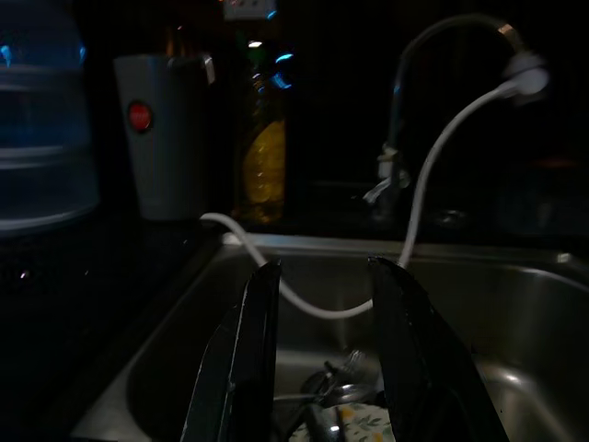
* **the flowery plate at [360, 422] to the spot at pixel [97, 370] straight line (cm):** 32.8
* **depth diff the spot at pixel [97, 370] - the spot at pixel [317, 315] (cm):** -26.1
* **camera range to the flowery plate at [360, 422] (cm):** 46.2
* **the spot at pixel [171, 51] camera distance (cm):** 61.4
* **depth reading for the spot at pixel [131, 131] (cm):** 54.3
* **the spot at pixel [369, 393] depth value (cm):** 50.9
